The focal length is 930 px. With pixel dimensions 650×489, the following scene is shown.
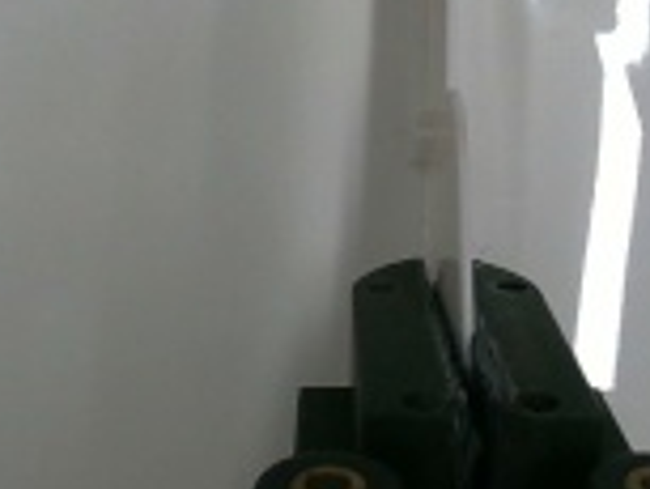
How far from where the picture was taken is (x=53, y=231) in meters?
0.152

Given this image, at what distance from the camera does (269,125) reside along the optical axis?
0.159 metres

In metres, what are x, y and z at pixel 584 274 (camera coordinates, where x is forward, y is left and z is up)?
(0.147, -0.042, -0.005)

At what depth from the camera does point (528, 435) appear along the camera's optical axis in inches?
2.93

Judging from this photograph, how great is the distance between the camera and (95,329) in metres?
0.150

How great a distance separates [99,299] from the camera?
0.151 m

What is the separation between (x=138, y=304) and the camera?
0.495ft

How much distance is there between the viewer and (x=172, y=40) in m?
0.160

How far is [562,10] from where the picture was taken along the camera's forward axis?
0.154m

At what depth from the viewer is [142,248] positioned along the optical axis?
15.3 centimetres
